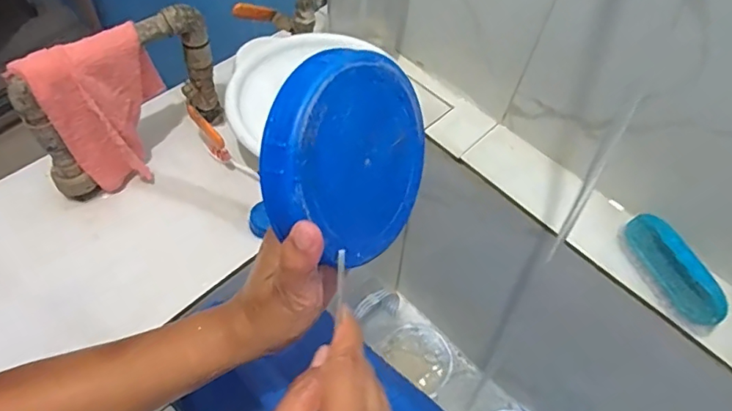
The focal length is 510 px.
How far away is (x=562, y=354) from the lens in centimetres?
86.9

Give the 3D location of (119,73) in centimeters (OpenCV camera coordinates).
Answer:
(-23.6, -12.6, 47.7)

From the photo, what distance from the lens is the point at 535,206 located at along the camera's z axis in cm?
61.4

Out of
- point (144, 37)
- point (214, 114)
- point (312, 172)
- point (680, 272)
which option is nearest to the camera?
point (312, 172)

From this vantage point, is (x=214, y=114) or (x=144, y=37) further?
(x=214, y=114)

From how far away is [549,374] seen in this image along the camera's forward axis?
876 mm

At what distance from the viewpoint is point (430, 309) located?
94.8 cm

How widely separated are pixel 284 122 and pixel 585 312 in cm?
75.5

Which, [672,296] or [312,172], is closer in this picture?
[312,172]

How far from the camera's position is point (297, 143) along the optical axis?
0.24 m

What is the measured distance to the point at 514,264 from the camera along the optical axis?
2.946 feet

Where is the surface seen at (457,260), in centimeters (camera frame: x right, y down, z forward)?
(16.0, 9.7, 92.3)

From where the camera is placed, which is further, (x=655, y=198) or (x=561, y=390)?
(x=561, y=390)

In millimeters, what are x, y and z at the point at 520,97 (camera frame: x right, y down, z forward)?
(184, -130, 623)

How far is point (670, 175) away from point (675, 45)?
5.08 inches

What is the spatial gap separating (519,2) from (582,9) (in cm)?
9.3

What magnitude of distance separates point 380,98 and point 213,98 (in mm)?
370

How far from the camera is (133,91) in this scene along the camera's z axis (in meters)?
0.51

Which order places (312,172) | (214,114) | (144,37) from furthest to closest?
1. (214,114)
2. (144,37)
3. (312,172)

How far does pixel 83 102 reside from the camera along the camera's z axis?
462 millimetres

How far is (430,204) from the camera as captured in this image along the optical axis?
895 millimetres

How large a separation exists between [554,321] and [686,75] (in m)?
0.50

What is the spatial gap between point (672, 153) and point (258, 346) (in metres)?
0.45
